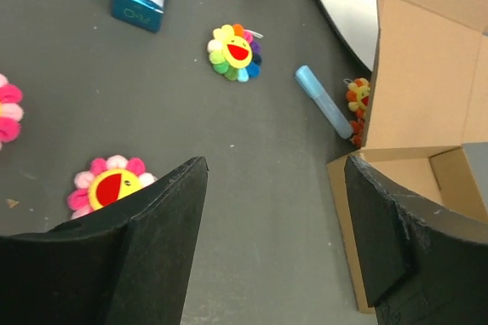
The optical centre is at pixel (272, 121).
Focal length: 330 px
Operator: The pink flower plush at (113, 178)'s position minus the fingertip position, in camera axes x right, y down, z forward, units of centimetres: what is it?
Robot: (-13.2, 2.8, 12.4)
